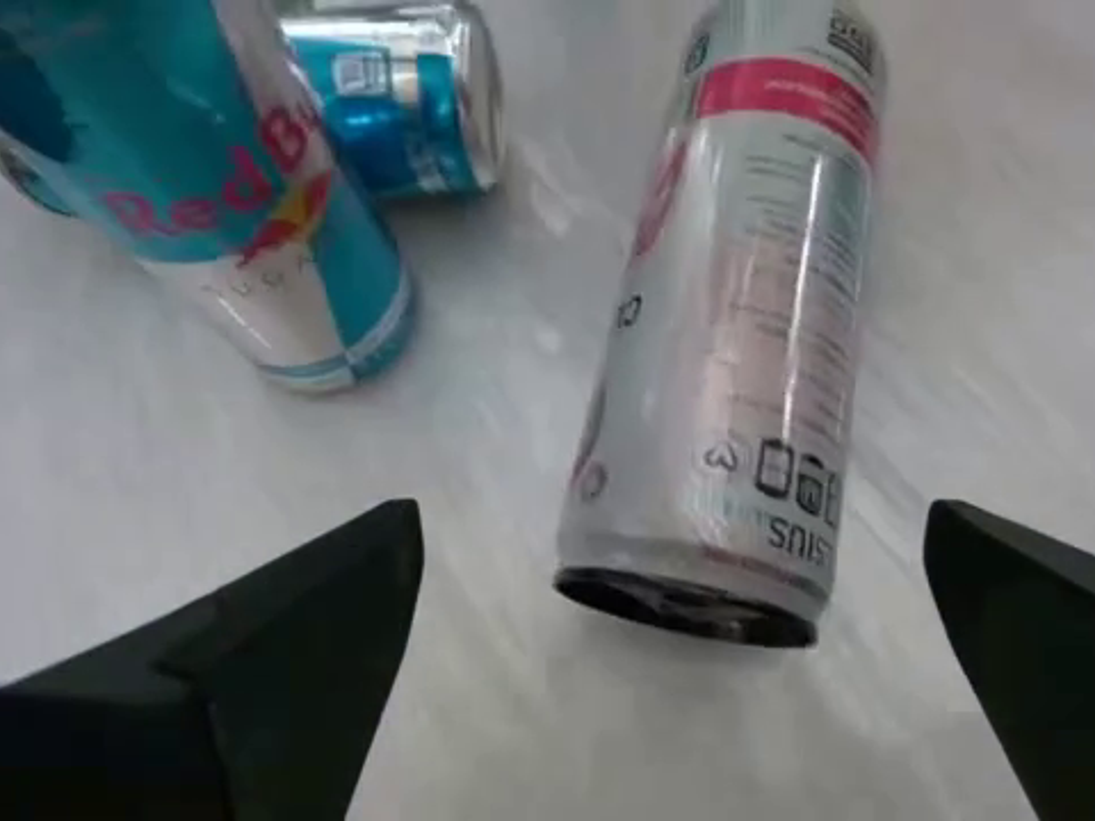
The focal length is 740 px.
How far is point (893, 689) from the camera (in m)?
0.170
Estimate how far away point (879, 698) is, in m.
0.170
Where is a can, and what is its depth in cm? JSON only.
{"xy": [701, 511], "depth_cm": 13.2}
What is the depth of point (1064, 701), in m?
0.082
